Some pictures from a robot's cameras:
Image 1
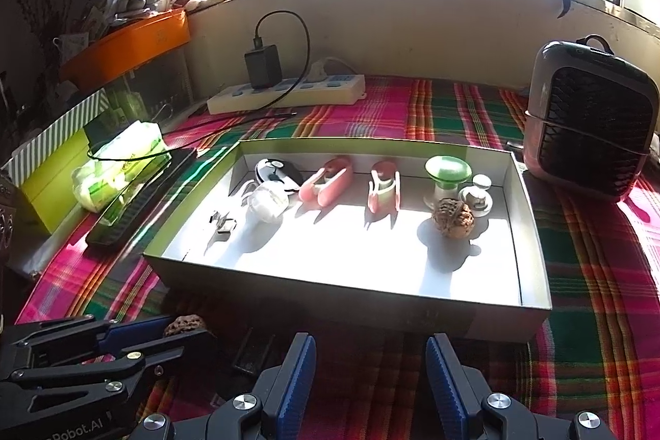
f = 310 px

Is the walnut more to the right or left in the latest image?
right

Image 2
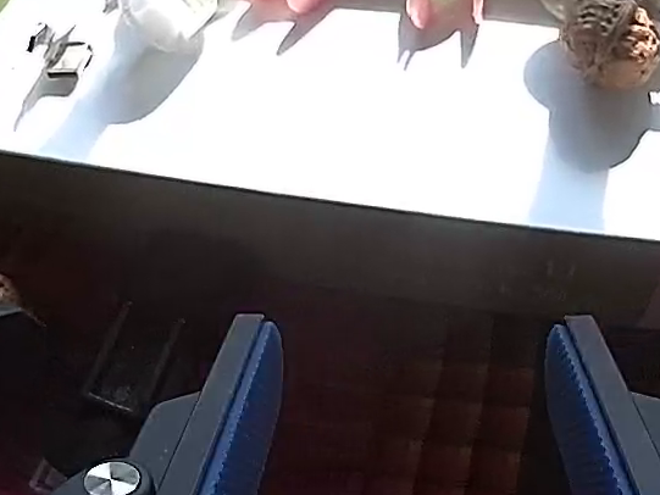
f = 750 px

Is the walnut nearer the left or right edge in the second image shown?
right

